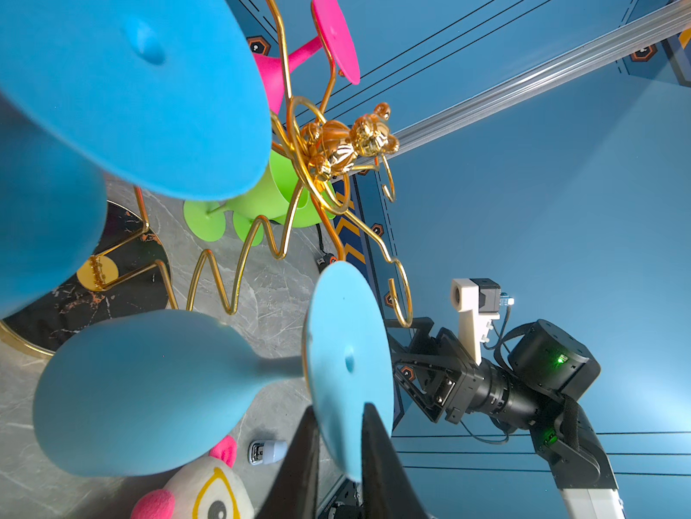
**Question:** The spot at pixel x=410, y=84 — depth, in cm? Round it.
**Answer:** roughly 66 cm

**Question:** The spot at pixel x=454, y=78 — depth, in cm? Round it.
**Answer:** roughly 67 cm

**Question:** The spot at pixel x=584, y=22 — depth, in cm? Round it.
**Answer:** roughly 60 cm

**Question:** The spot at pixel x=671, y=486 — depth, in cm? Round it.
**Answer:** roughly 58 cm

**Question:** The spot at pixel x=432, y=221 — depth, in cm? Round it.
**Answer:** roughly 82 cm

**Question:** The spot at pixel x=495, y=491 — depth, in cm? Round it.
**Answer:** roughly 70 cm

